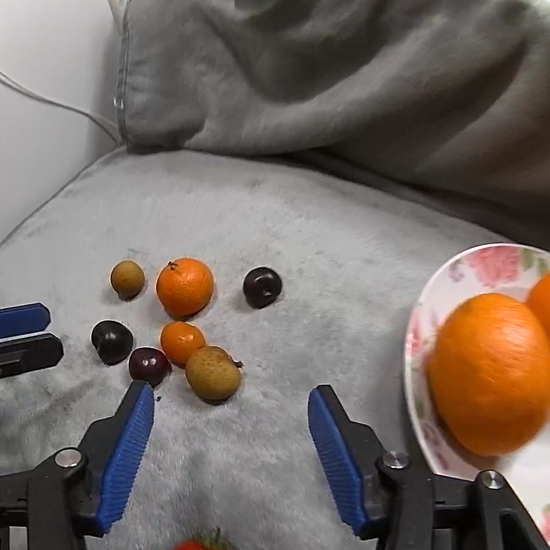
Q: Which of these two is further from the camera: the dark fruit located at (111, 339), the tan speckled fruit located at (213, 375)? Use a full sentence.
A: Of the dark fruit located at (111, 339) and the tan speckled fruit located at (213, 375), the camera is farther from the dark fruit.
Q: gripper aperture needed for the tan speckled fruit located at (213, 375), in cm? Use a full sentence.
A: The tan speckled fruit located at (213, 375) is roughly 2.9 cm across.
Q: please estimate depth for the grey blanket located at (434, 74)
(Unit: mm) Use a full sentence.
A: Measured from the camera, the grey blanket located at (434, 74) is 164 mm away.
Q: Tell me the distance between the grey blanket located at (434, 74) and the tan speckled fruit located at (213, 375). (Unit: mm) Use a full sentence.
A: The distance separating the grey blanket located at (434, 74) and the tan speckled fruit located at (213, 375) is roughly 234 mm.
